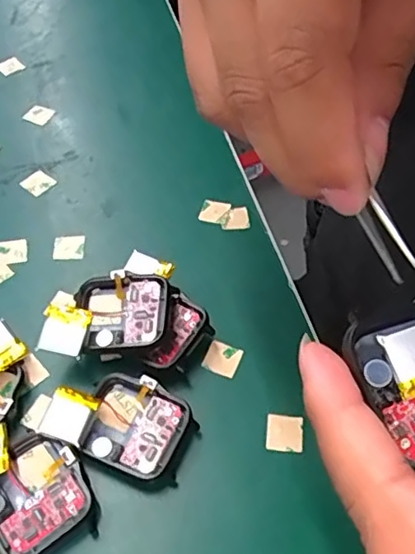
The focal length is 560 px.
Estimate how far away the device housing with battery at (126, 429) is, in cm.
23.4
